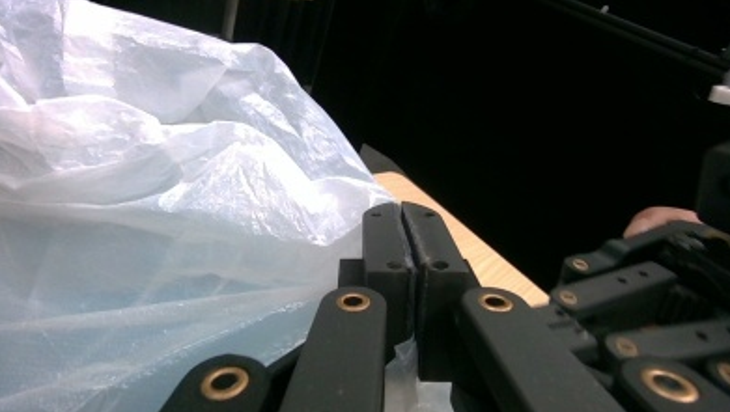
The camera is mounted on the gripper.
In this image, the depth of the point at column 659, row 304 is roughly 14.1 centimetres.
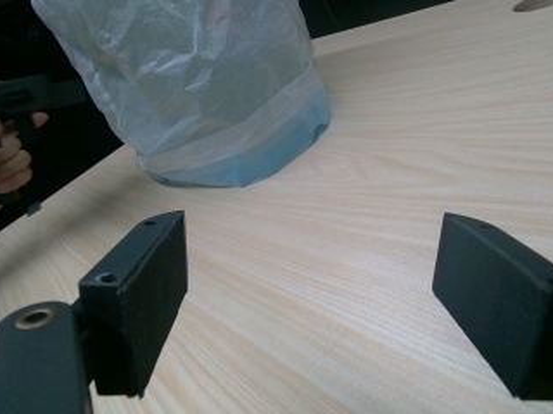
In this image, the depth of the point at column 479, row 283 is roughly 8.3 centimetres.
